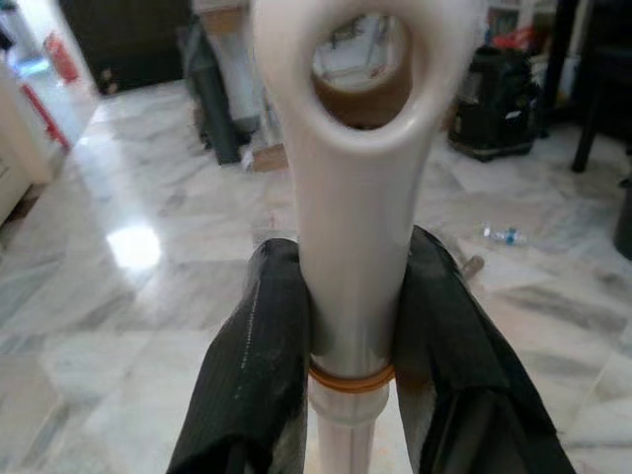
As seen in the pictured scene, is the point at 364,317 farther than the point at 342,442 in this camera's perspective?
No

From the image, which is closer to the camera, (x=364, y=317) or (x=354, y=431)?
(x=364, y=317)

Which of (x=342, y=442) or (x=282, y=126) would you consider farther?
(x=342, y=442)

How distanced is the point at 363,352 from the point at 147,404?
1080mm

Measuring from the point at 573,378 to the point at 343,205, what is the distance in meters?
1.07

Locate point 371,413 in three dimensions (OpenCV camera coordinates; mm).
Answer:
(14, 48, 107)

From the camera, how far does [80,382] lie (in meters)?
1.07

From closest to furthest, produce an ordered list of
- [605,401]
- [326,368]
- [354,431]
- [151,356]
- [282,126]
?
[282,126] → [326,368] → [354,431] → [605,401] → [151,356]

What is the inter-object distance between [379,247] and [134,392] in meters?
1.14

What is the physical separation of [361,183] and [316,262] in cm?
1.9

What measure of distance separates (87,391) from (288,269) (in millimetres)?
1209

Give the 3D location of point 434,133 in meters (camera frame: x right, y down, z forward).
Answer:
(0.018, -0.016, 0.063)

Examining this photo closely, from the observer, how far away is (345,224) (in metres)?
0.07

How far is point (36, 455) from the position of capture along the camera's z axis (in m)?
0.93

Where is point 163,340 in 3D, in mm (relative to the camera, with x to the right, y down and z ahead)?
(-447, 300, 1152)

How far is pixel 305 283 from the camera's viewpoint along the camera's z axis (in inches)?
3.04

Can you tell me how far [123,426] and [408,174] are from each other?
1116 millimetres

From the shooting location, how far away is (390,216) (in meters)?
0.07

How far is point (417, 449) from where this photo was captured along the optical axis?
74mm

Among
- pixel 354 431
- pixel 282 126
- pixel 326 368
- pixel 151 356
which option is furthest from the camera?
pixel 151 356

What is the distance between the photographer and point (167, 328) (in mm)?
1185

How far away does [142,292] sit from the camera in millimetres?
1332

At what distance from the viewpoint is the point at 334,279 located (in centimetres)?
7.3
